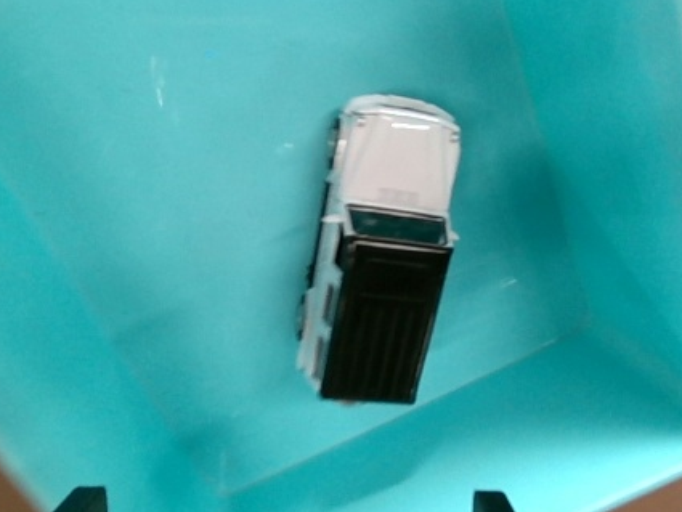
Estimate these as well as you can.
| pixel of the white jeep toy | <382, 273> |
| the cyan bin located at <623, 132> depth value (centimetres) | 23.5 |
| the spot at pixel <211, 77> depth (centimetres) | 25.5 |
